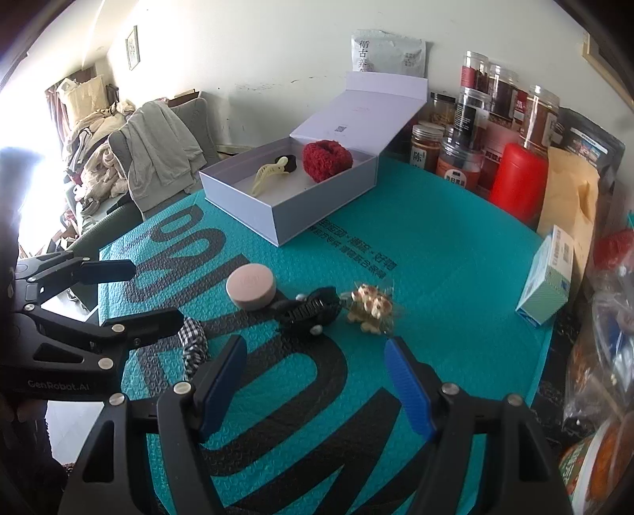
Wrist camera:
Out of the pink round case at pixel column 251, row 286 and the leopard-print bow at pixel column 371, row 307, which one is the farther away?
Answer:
The pink round case
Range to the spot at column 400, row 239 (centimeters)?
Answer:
32 cm
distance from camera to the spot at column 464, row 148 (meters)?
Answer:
0.33 m
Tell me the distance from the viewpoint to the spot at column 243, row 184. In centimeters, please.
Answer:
45 cm
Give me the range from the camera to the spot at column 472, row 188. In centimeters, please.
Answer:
36 cm
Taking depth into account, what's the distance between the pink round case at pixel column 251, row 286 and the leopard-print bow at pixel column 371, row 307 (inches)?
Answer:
5 in
